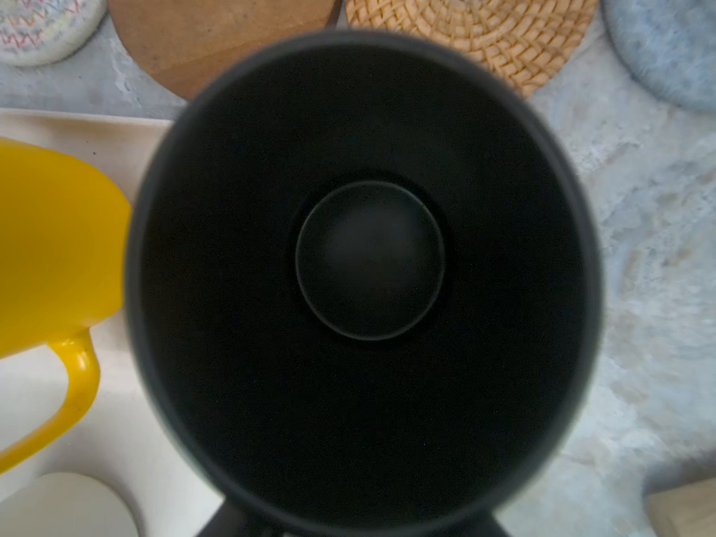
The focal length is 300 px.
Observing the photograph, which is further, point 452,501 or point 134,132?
point 134,132

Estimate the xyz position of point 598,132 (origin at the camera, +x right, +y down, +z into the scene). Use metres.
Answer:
(0.106, -0.056, 0.135)

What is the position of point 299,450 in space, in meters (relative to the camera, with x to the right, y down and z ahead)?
(-0.014, 0.040, 0.070)

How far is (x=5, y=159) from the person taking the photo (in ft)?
0.331

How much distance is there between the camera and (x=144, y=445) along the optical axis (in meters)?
0.166

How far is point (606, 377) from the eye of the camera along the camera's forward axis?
0.145 meters

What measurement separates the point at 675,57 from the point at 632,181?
0.046 metres

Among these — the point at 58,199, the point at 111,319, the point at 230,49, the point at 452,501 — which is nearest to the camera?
the point at 452,501

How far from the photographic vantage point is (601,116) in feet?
0.439

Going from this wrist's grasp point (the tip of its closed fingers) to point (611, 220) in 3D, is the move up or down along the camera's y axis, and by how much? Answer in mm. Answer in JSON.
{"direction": "up", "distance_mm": 71}

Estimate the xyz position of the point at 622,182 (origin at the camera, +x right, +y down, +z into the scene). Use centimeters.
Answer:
(11.8, -3.6, 13.6)

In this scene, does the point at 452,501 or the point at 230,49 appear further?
the point at 230,49

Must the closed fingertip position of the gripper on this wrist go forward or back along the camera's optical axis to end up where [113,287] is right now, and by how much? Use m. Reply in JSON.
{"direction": "forward", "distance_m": 0.042}

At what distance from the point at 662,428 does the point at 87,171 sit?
0.951 ft

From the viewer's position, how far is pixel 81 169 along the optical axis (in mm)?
131

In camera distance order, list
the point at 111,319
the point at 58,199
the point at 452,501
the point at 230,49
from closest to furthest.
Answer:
1. the point at 452,501
2. the point at 58,199
3. the point at 230,49
4. the point at 111,319

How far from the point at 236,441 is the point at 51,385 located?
0.611 ft

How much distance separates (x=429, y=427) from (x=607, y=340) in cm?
12.0

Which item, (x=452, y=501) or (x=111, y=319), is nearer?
(x=452, y=501)

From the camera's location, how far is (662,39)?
12.4 cm

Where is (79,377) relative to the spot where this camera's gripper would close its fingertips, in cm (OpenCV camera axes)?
(-12.6, -0.3, 4.3)

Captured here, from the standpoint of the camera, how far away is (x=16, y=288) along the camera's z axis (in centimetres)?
9.5

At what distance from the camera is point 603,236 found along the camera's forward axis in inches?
5.46

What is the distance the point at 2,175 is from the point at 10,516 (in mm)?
151

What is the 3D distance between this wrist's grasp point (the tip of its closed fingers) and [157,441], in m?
0.136

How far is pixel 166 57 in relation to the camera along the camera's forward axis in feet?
0.445

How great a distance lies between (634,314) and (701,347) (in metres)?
0.032
